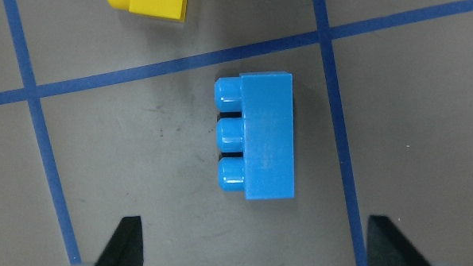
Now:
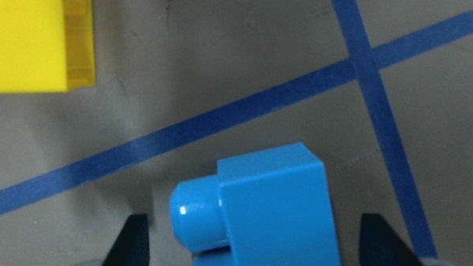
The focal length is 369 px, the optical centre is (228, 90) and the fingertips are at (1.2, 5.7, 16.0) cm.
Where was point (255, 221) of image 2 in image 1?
[256, 98]
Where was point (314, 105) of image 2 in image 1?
[294, 52]
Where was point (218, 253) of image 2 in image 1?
[233, 117]
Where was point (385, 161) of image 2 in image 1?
[327, 89]
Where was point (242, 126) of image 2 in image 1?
[255, 57]
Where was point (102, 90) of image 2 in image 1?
[186, 26]
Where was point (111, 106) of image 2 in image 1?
[190, 34]
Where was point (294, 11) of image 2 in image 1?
[292, 1]
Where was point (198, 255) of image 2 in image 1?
[222, 116]
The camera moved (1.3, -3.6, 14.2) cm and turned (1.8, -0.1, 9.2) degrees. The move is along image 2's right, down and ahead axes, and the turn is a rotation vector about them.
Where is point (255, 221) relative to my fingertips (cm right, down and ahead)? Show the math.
Same point in image 1: (256, 98)
Lens distortion: small
Without the rotation = (256, 98) rotated by (-1.8, 0.1, -9.2) degrees = (259, 105)
Disparity in y = 105 − 221 = -116 px
Pixels from centre = 105 − 90 = 15 px
Depth = (focal length × move down − pixels from centre × move ahead) ÷ disparity = (369 × (-3.6) − 15 × 14.2) ÷ (-116) = (-1328.4 − 213) ÷ (-116) = -1541.4 ÷ (-116) = 13.3 cm
Right of the camera = (x − centre x) × depth ÷ focal length = (255 − 228) × 13.3 ÷ 369 = 1.0 cm
Down from the camera = (y − centre y) × depth ÷ focal length = (221 − 90) × 13.3 ÷ 369 = 4.7 cm
Offset = (right, down, depth) − fingertips = (1.0, 4.7, 13.3) − (1.2, 5.7, 16.0) = (-0.2, -1.0, -2.7) cm
Would closing now pinch that exact spot? maybe
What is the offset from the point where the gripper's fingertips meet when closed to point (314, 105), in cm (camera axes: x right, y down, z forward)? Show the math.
Same point in image 1: (294, 52)
Lens distortion: small
Without the rotation = (294, 52) rotated by (-1.8, 0.1, -9.2) degrees = (288, 54)
Disparity in y = 54 − 105 = -51 px
Pixels from centre = 54 − 90 = -36 px
Depth = (focal length × move down − pixels from centre × move ahead) ÷ disparity = (369 × (-3.6) − (-36) × 14.2) ÷ (-51) = (-1328.4 − (-511.2)) ÷ (-51) = -817.2 ÷ (-51) = 16.0 cm
Right of the camera = (x − centre x) × depth ÷ focal length = (314 − 228) × 16.0 ÷ 369 = 3.7 cm
Down from the camera = (y − centre y) × depth ÷ focal length = (105 − 90) × 16.0 ÷ 369 = 0.7 cm
Offset = (right, down, depth) − fingertips = (3.7, 0.7, 16.0) − (1.2, 5.7, 16.0) = (2.5, -5.0, 0.0) cm
Would closing now pinch that exact spot? no
